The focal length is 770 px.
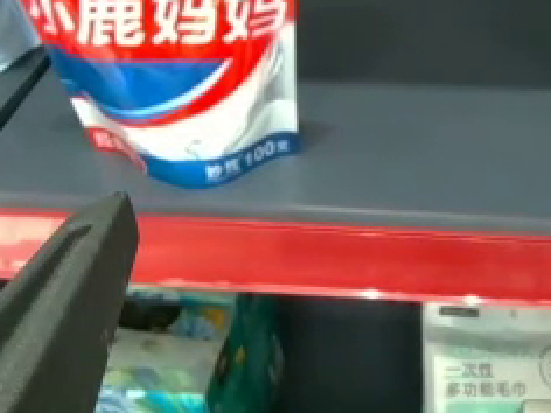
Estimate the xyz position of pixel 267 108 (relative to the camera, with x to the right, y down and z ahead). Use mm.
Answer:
(-3, -51, 421)

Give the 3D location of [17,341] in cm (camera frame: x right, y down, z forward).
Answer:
(-3.3, 1.8, 10.3)

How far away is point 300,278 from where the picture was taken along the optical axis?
0.407m

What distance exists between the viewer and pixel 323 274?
404 millimetres

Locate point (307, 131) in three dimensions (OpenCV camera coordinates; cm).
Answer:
(2.0, -4.4, 46.8)

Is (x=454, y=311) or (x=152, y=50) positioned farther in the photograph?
(x=454, y=311)

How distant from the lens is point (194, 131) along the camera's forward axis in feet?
1.355

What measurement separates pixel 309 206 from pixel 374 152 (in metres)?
0.062

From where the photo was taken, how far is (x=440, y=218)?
39.4cm

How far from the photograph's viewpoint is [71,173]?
0.444 meters

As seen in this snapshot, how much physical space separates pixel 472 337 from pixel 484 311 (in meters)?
0.029

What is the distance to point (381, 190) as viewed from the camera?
1.361ft

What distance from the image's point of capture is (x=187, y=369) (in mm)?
581

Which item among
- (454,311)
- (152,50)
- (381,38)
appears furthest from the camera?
(454,311)

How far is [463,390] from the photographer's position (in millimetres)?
656

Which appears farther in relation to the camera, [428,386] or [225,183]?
[428,386]

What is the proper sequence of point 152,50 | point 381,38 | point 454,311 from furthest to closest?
point 454,311
point 381,38
point 152,50

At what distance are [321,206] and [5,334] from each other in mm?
309

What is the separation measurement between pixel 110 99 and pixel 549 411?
455 mm

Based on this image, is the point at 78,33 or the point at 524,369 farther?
the point at 524,369

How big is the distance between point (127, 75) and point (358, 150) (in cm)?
13.3

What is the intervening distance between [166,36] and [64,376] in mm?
305

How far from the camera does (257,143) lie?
432 mm
